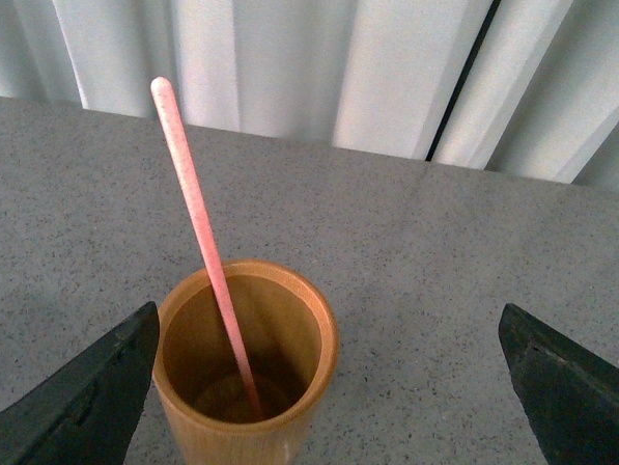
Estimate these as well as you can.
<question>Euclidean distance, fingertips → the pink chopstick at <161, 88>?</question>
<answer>10.7 cm</answer>
